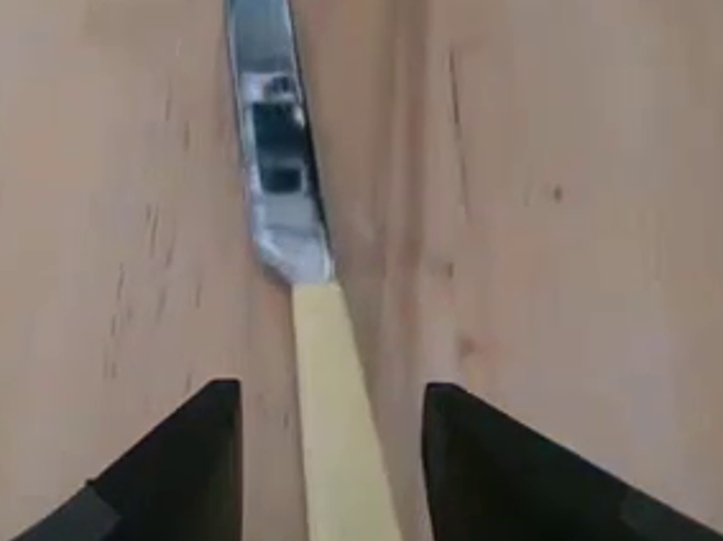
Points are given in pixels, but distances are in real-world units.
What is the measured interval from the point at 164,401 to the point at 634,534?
0.366 ft

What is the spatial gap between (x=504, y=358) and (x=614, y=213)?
44mm

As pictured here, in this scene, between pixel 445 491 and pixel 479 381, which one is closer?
pixel 445 491

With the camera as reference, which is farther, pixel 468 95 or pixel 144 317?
pixel 468 95

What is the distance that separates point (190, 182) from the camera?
18.2 cm

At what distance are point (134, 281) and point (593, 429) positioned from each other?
0.098 meters

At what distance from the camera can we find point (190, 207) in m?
0.180

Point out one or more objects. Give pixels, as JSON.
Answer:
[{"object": "shiny steel blade", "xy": [284, 197]}]

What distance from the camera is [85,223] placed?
17.5 centimetres

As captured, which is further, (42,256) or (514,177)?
(514,177)

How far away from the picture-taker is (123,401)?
0.162 meters

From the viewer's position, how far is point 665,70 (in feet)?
0.686

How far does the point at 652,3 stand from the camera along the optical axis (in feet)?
0.709

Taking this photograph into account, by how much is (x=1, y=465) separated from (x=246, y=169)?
7.9 cm

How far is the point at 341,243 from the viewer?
0.181 metres

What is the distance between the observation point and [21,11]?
194 mm

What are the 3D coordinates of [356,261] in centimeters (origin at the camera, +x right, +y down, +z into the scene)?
(-0.2, -0.2, 18.0)

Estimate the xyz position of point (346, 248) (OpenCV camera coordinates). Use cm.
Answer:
(-0.4, -0.5, 18.1)
